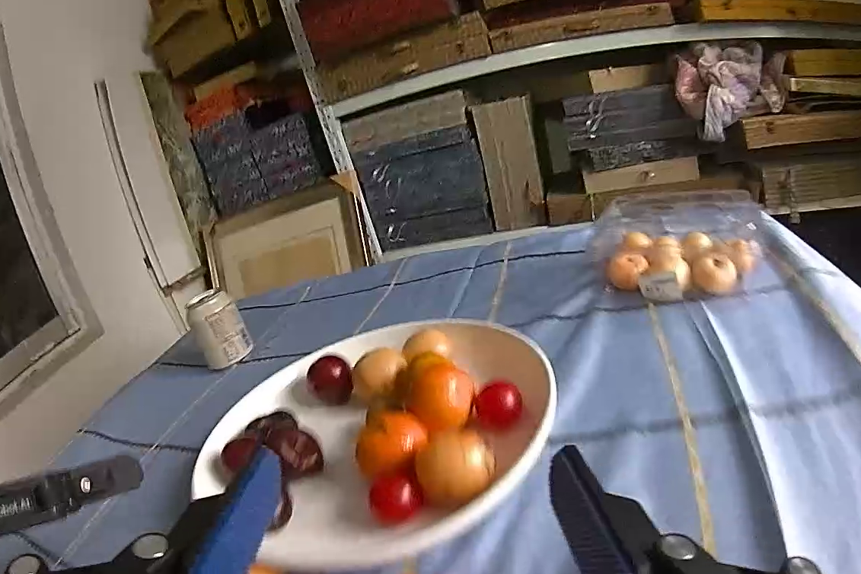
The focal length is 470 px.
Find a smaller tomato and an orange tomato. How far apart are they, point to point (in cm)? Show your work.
Smaller tomato: at (498, 403), depth ≈ 28.4 cm
Orange tomato: at (388, 444), depth ≈ 26.1 cm
Difference in the image plane ≈ 6.9 cm
Depth difference = 28.4 − 26.1 = 2.3 cm
Distance = √(difference in the image plane² + depth difference²) = √(6.9² + 2.3²) = 7.3 cm
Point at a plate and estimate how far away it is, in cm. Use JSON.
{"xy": [333, 533], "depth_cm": 25.4}
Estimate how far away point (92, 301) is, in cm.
124.0
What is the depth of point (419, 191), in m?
1.402
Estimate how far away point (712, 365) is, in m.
0.287
